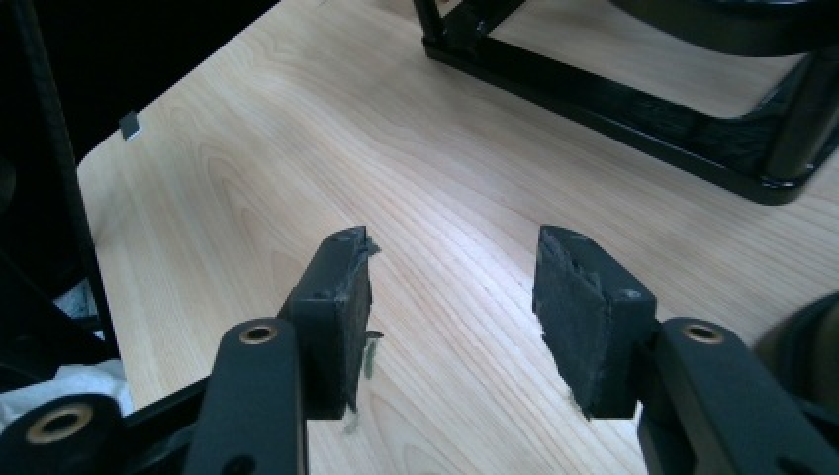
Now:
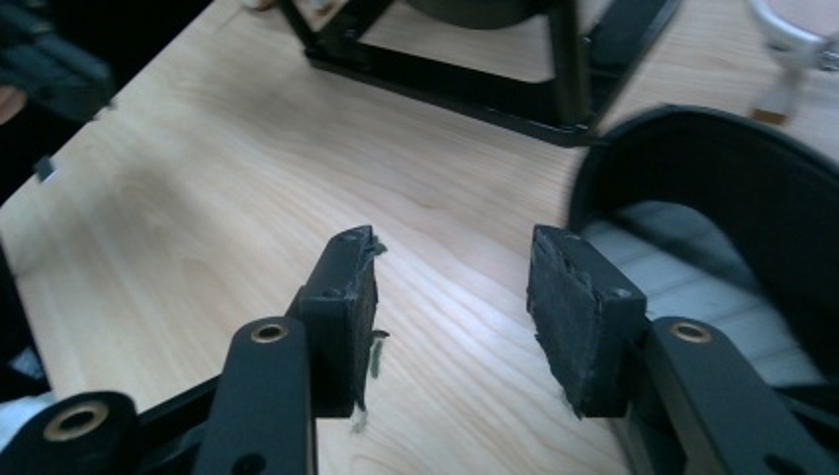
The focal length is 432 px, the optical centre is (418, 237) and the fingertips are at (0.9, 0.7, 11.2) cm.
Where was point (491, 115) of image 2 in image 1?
[664, 150]
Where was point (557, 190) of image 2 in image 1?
[746, 255]
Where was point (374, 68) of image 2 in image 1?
[510, 70]
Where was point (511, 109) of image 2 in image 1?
[692, 147]
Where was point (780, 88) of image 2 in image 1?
out of view
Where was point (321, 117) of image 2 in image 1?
[439, 117]
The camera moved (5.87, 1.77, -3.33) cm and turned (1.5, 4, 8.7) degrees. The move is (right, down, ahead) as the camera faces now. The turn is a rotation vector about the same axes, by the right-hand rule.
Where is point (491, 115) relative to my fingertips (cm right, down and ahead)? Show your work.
Match in image 1: (664, 150)
Lens distortion: small
Corrected for the turn = (664, 150) rotated by (-1.5, -4, -8.7) degrees = (610, 132)
Disparity in x = 610 − 491 = 119 px
Pixels from centre = 610 − 418 = 192 px
Depth = (focal length × move right − pixels from centre × move ahead) ÷ disparity = (432 × 5.87 − 192 × (-3.33)) ÷ 119 = (2535.84 − (-639.36)) ÷ 119 = 3175.2 ÷ 119 = 26.7 cm
Right of the camera = (x − centre x) × depth ÷ focal length = (491 − 418) × 26.7 ÷ 432 = 4.5 cm
Down from the camera = (y − centre y) × depth ÷ focal length = (115 − 237) × 26.7 ÷ 432 = -7.5 cm
From the fingertips = (right, down, depth) − fingertips = (4.5, -7.5, 26.7) − (0.9, 0.7, 11.2) = (3.6, -8.2, 15.5) cm
Between the fingers? no
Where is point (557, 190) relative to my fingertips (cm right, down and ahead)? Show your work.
Match in image 1: (746, 255)
Lens distortion: small
Corrected for the turn = (746, 255) rotated by (-1.5, -4, -8.7) degrees = (701, 220)
Disparity in x = 701 − 557 = 144 px
Pixels from centre = 701 − 418 = 283 px
Depth = (focal length × move right − pixels from centre × move ahead) ÷ disparity = (432 × 5.87 − 283 × (-3.33)) ÷ 144 = (2535.84 − (-942.39)) ÷ 144 = 3478.23 ÷ 144 = 24.2 cm
Right of the camera = (x − centre x) × depth ÷ focal length = (557 − 418) × 24.2 ÷ 432 = 7.8 cm
Down from the camera = (y − centre y) × depth ÷ focal length = (190 − 237) × 24.2 ÷ 432 = -2.6 cm
From the fingertips = (right, down, depth) − fingertips = (7.8, -2.6, 24.2) − (0.9, 0.7, 11.2) = (6.9, -3.3, 13.0) cm
Between the fingers? no
